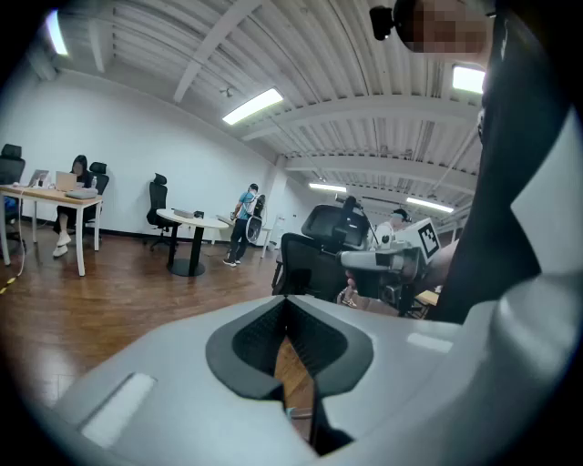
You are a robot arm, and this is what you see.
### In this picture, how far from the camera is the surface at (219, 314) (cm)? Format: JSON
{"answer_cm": 7.1}

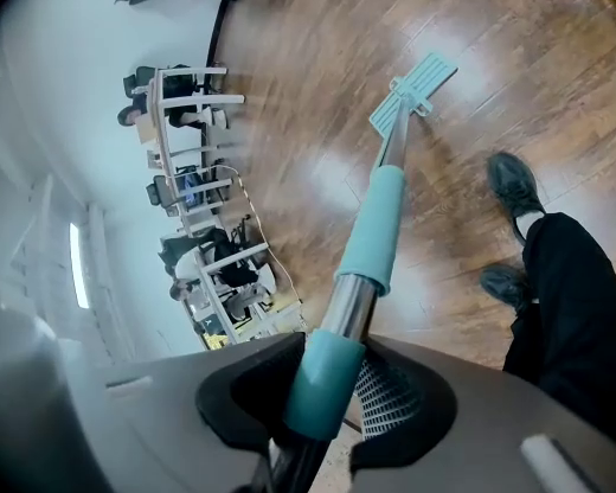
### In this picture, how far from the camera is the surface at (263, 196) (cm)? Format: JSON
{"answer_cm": 119.8}

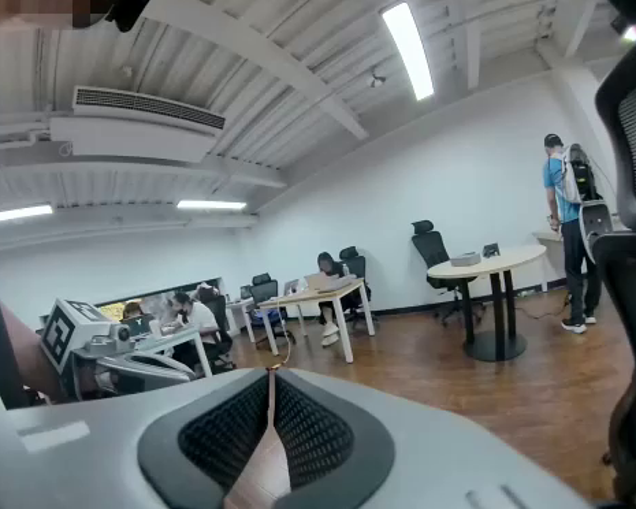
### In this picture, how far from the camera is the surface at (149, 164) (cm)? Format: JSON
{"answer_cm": 144.7}

